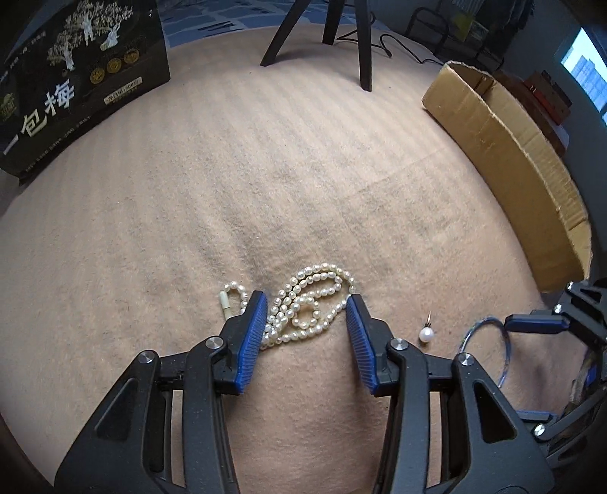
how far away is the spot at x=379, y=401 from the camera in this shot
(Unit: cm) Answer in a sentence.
From the viewpoint of this photo, the spot at x=379, y=401 is 10.2 cm away.
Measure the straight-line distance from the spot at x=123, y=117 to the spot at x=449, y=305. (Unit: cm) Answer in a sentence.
Taking depth into account, the spot at x=123, y=117 and the spot at x=449, y=305 are 32.2 cm apart.
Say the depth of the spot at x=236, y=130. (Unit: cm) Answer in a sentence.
In camera coordinates, the spot at x=236, y=130 has a depth of 15.9 cm.
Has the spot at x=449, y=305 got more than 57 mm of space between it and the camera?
Yes
